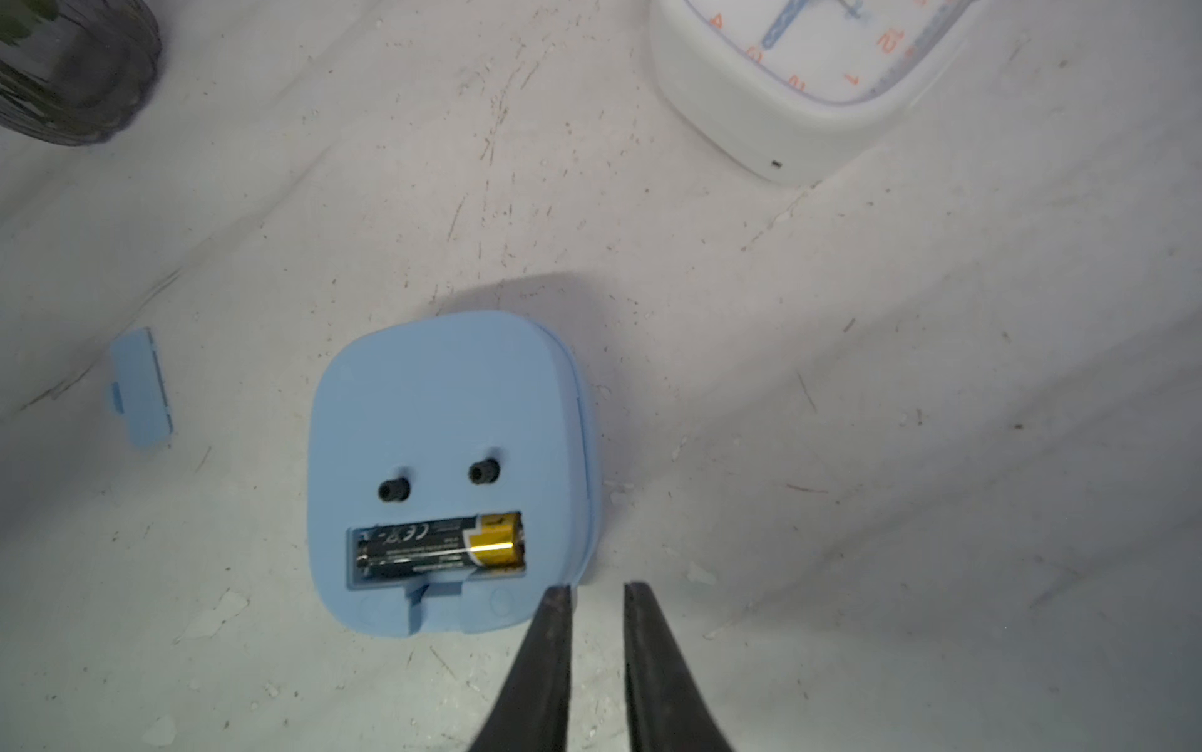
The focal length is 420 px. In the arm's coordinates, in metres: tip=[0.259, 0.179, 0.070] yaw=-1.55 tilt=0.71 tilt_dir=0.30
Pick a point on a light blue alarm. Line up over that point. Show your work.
Light blue alarm: at (442, 417)
Spot straight below the gripper: (632, 556)
Gap right in the image ≈ -0.051 m
Gap up in the image ≈ 0.042 m
Image right, in the arm's axes = (cos(yaw), sin(yaw)) = (cos(-1.55), sin(-1.55)) = (0.021, -1.000)
Image up, in the arm's axes = (-sin(yaw), cos(yaw)) = (1.000, 0.021)
Move = gap right * image right + gap up * image up = -0.051 * (0.021, -1.000) + 0.042 * (1.000, 0.021) = (0.041, 0.052) m
Goal = tip + move = (0.259, 0.179) + (0.041, 0.052) = (0.300, 0.231) m
Length of the move = sqrt(0.041^2 + 0.052^2) = 0.066 m
Already lined up (within 0.02 m)? 0.066 >= 0.02, so no
